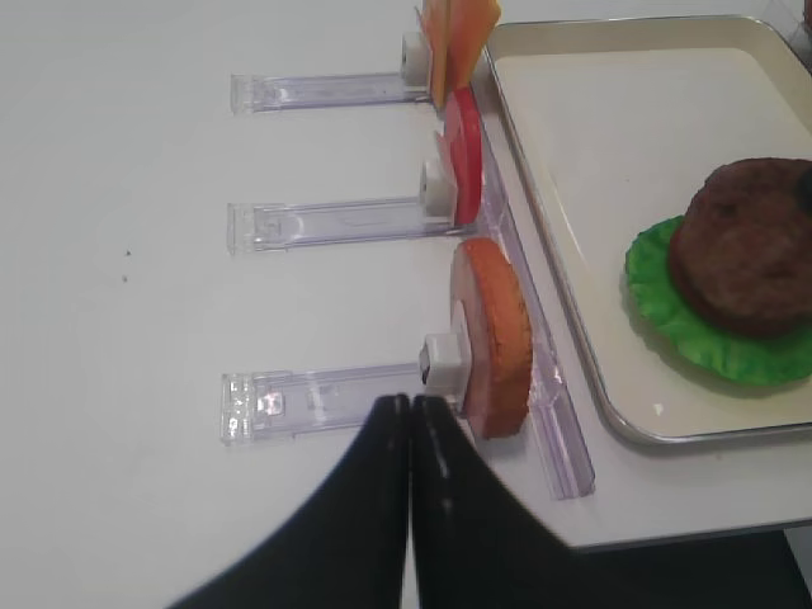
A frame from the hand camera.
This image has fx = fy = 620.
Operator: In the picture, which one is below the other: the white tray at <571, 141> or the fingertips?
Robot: the fingertips
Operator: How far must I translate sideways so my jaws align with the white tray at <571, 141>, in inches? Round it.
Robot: right 5
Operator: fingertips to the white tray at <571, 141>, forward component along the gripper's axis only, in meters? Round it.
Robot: 0.34
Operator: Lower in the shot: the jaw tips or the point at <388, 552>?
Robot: the point at <388, 552>
